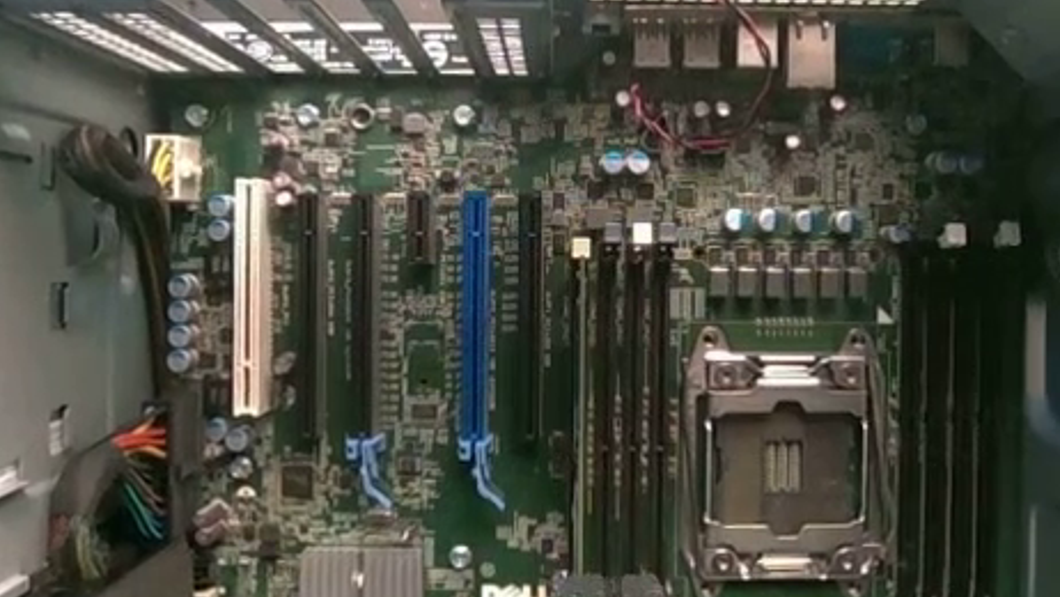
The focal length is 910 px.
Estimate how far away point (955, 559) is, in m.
0.34
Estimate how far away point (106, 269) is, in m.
0.31
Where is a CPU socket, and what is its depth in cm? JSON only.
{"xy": [785, 485], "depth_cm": 34.0}
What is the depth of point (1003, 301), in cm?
34.3
